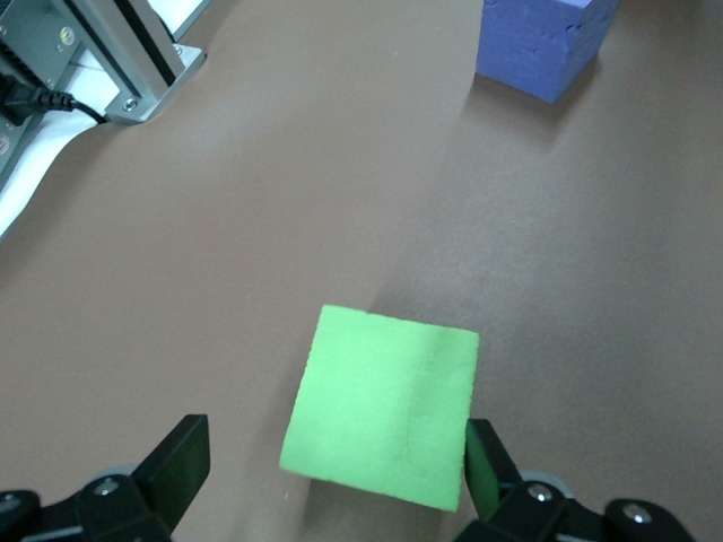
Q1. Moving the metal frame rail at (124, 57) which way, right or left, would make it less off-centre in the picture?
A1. right

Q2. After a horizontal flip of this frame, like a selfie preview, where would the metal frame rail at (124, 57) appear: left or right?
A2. right

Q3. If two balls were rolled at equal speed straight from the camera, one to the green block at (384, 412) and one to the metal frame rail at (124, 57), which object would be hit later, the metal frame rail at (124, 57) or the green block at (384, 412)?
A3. the metal frame rail

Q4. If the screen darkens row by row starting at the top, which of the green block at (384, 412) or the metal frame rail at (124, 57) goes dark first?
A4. the metal frame rail

